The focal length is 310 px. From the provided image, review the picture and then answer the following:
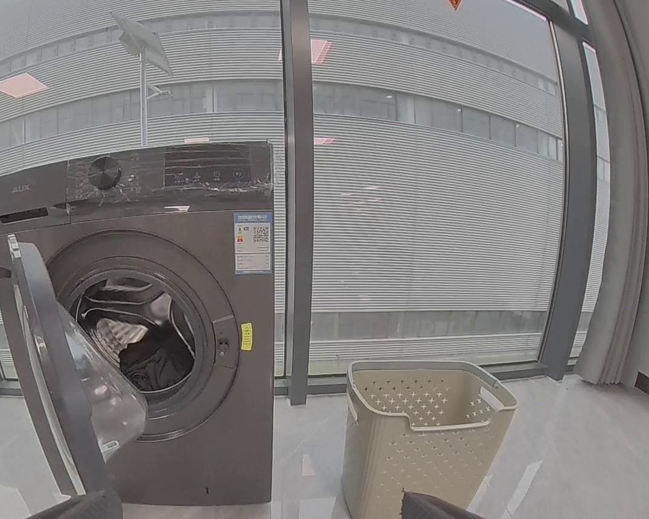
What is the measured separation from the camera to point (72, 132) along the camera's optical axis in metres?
0.963

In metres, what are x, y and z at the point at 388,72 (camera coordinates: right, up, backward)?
(0.276, 0.752, -1.231)

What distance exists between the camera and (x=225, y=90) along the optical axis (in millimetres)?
1115

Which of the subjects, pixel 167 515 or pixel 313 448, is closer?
pixel 167 515

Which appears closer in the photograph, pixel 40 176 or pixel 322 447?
pixel 40 176

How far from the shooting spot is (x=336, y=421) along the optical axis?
3.433 feet

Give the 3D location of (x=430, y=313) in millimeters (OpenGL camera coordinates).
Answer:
(481, -223, -1401)

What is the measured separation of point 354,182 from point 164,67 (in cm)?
84.3

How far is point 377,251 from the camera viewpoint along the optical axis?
129.1 cm

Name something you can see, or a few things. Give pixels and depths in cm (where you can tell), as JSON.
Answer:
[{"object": "machine", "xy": [151, 321]}, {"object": "basket", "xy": [421, 437], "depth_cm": 55.9}]

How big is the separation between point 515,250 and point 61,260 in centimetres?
174.7

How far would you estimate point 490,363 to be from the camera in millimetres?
1545

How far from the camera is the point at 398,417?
549mm

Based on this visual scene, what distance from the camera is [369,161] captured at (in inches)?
49.05

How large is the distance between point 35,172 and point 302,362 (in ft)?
3.315

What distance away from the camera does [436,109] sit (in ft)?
4.273

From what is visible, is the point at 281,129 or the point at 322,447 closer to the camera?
the point at 322,447

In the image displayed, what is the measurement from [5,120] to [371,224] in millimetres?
1579
